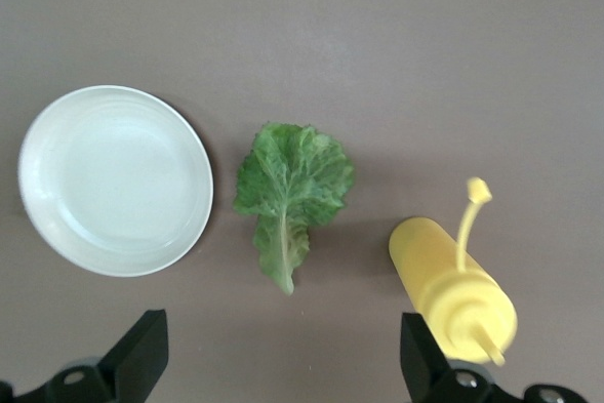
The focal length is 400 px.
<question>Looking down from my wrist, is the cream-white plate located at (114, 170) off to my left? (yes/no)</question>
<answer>Yes</answer>
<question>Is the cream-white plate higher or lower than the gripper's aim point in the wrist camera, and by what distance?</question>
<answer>Up: 0.038 m</answer>
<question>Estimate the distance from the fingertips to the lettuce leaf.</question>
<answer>0.250 m</answer>
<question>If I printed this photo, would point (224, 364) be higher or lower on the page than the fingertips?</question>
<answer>Lower</answer>
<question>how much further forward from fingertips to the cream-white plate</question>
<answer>0.263 m</answer>
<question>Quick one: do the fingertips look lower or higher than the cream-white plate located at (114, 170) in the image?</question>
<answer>Lower</answer>
